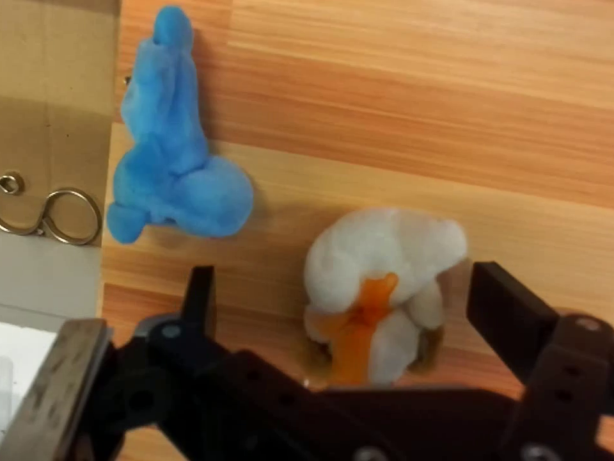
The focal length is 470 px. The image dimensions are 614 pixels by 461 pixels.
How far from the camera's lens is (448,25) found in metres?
0.171

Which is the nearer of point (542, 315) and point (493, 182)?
point (542, 315)

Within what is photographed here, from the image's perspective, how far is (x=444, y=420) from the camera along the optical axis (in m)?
0.090

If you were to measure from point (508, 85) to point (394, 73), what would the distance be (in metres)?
0.041

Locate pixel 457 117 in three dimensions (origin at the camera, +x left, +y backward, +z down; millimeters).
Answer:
(-56, -180, -42)

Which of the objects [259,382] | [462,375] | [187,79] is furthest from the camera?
[462,375]

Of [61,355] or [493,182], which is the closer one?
[61,355]

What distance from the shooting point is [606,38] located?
0.173 metres

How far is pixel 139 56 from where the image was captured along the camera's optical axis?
14.2cm

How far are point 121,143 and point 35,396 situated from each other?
10.9cm

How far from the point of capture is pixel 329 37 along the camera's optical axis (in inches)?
6.76

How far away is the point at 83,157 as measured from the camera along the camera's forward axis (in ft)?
0.918

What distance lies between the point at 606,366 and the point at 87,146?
27.5cm

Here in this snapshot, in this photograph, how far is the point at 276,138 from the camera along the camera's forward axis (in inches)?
7.17

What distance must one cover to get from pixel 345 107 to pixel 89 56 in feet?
0.552

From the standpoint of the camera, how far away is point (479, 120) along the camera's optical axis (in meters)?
0.181

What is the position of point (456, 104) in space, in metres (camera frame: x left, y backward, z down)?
(-0.055, -0.179, -0.047)

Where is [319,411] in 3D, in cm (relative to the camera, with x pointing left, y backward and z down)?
(-0.2, -8.0, 3.1)

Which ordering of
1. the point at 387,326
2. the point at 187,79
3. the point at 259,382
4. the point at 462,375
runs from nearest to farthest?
the point at 259,382, the point at 187,79, the point at 387,326, the point at 462,375

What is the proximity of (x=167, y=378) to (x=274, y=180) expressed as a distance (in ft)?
0.323

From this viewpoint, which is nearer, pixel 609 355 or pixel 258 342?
pixel 609 355

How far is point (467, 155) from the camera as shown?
0.184m

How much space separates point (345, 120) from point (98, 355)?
0.122 metres
